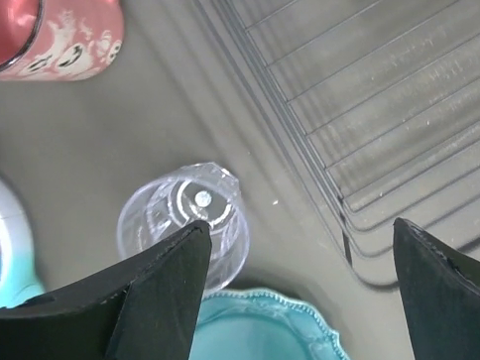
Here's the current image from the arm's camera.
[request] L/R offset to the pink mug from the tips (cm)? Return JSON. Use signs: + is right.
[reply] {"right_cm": -13}
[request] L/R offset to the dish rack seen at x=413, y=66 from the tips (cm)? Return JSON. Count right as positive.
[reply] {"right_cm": 9}
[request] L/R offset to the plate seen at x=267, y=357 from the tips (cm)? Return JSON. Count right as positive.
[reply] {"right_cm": -3}
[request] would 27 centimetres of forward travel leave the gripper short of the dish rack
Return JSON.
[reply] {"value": false}
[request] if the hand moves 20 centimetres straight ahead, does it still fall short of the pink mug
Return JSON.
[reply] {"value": false}
